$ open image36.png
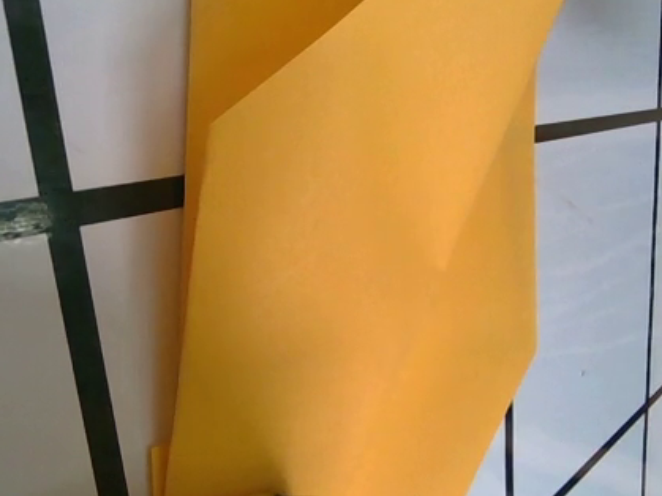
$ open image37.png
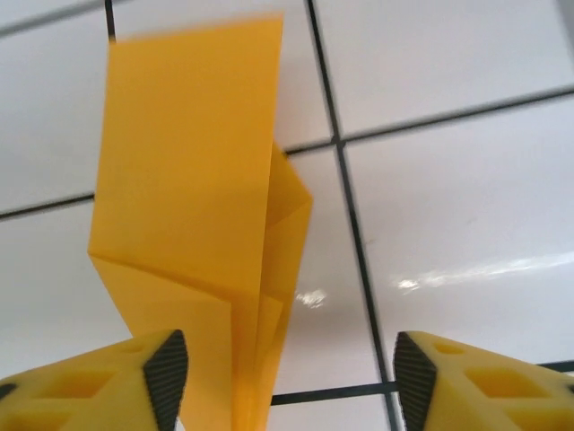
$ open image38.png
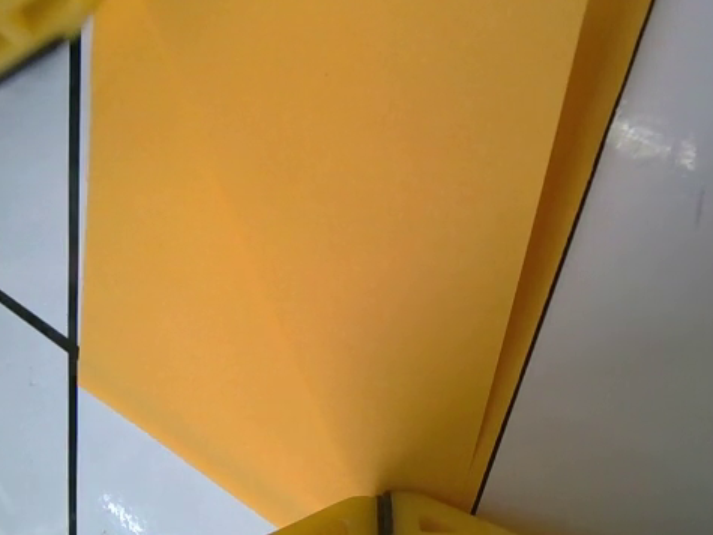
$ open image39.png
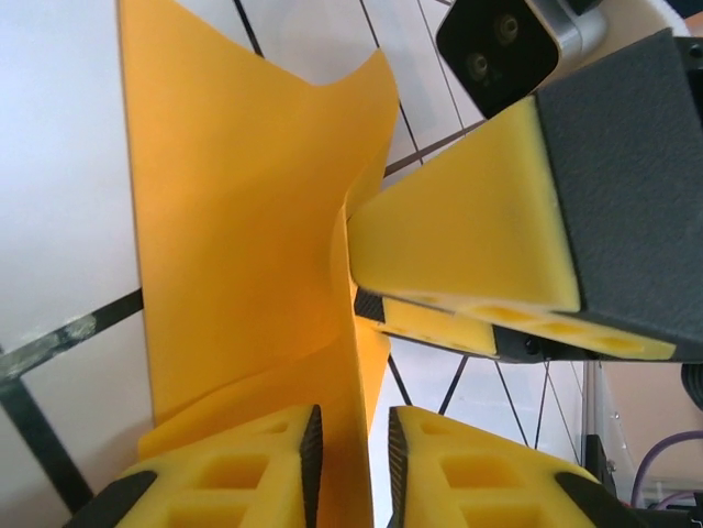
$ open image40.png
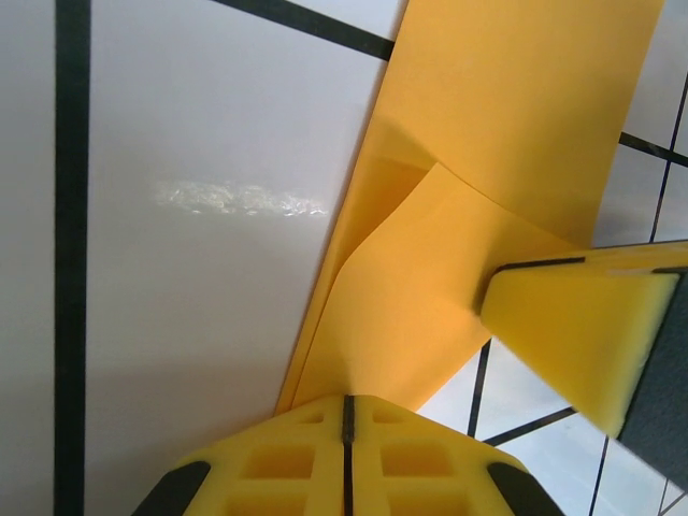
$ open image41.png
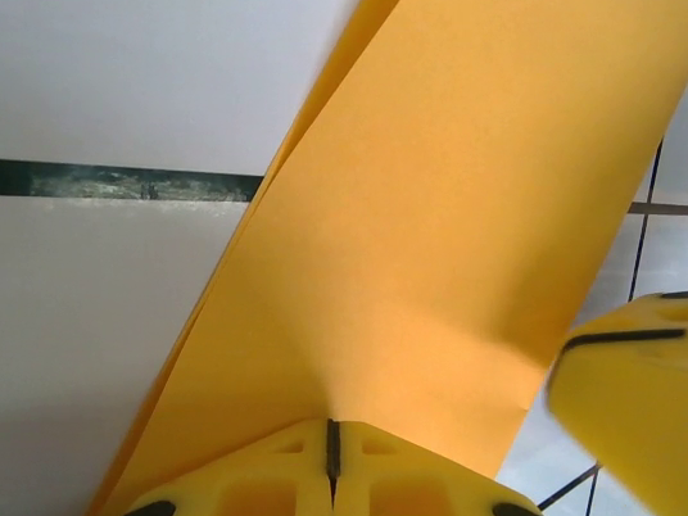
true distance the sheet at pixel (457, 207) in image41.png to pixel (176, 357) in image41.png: 6.3 centimeters.
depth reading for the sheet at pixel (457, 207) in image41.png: 10.5 centimeters.
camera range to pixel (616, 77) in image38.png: 6.4 centimeters.
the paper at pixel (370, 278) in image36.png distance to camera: 9.6 centimeters.
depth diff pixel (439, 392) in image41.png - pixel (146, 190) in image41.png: 4.8 centimeters.
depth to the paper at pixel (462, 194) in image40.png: 10.2 centimeters.
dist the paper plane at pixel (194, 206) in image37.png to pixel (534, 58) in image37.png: 14.8 centimeters.
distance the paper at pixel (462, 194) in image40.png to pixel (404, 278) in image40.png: 2.6 centimeters.
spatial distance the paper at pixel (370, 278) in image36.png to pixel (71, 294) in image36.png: 4.5 centimeters.
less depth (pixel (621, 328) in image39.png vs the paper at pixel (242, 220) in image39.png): Pixel (621, 328) in image39.png.
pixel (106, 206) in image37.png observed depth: 16.0 centimeters.
